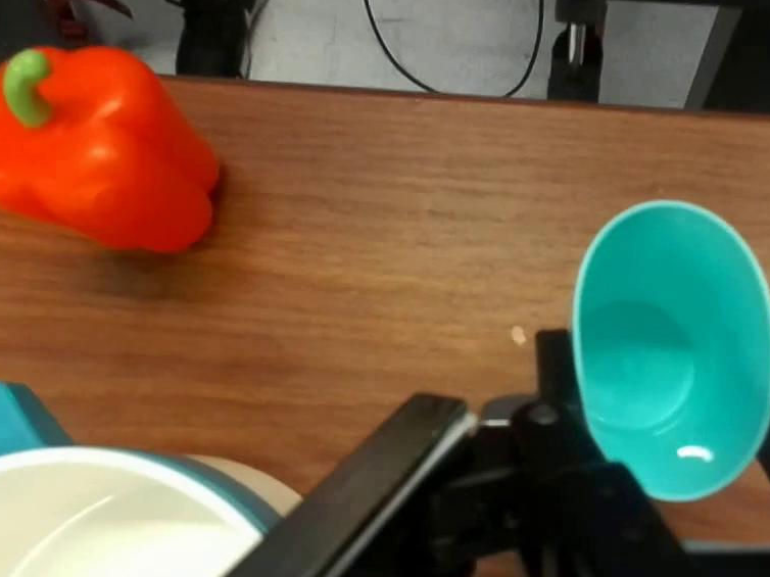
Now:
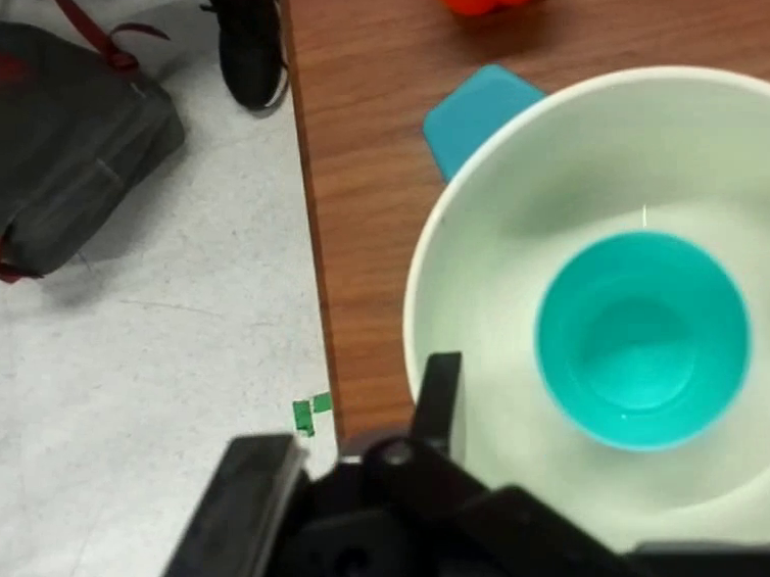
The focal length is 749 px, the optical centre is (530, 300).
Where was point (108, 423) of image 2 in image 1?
out of view
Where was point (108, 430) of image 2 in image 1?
out of view
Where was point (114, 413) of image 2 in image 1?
out of view
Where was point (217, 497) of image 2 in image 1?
on the gripper
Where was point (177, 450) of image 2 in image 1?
hidden
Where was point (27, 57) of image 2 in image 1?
out of view
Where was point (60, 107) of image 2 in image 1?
out of view
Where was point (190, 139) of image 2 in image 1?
hidden
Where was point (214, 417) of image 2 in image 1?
hidden
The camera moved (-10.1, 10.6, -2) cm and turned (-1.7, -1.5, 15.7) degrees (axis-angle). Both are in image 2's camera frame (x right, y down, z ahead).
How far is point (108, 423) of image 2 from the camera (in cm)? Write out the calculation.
Same point in image 1: out of view, so can't triangulate
Depth: about 105.5 cm
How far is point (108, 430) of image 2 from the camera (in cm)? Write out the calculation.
Same point in image 1: out of view, so can't triangulate
Depth: about 105.4 cm
